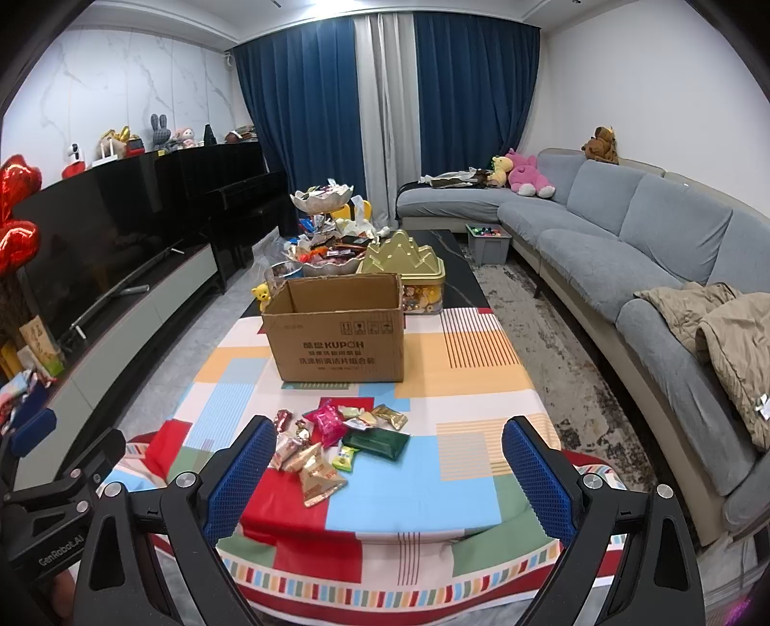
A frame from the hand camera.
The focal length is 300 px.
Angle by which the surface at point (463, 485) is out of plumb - 90°
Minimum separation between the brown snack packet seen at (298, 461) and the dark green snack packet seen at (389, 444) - 3.6 cm
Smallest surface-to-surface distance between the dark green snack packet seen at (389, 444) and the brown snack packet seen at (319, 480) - 4.0 cm
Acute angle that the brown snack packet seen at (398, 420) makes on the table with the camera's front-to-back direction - 53°
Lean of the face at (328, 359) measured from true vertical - 1°
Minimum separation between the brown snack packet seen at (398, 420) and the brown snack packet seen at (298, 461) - 10.8 cm
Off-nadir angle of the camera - 59°
